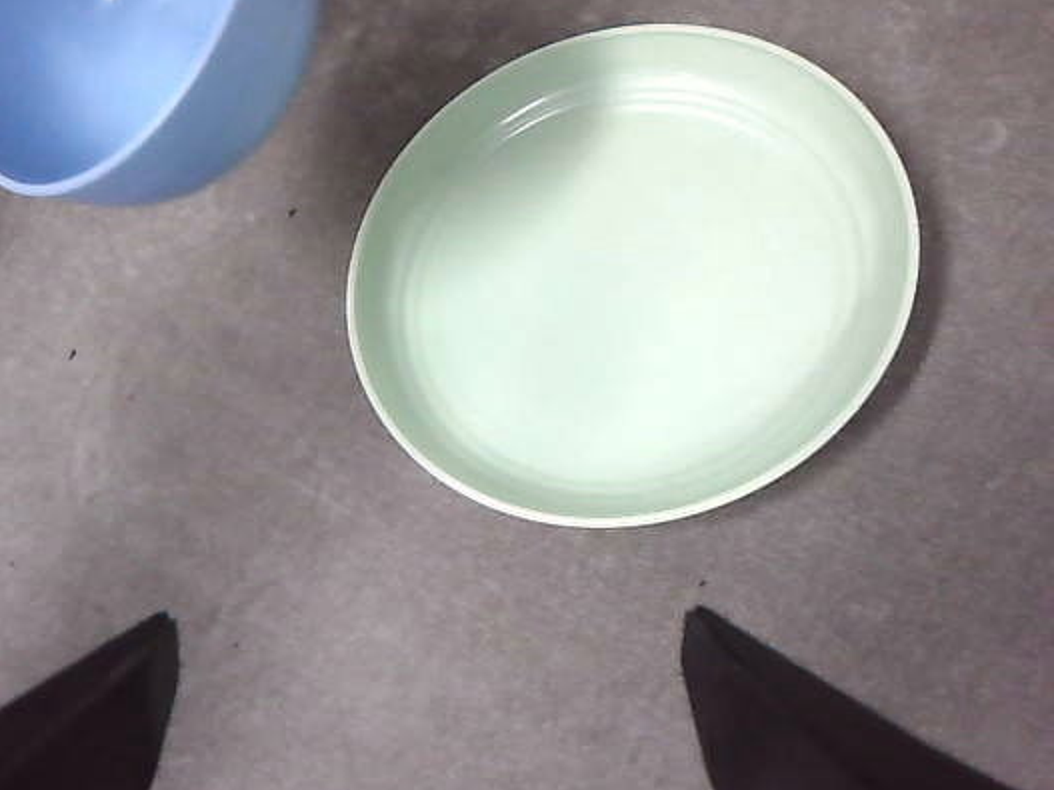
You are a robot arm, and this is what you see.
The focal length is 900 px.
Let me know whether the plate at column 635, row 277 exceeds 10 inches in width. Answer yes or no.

No

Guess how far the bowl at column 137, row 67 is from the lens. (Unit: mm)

332 millimeters

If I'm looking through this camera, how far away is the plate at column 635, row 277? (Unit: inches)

13.4 inches

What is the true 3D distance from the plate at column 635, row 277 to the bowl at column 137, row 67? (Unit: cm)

20.0 centimeters

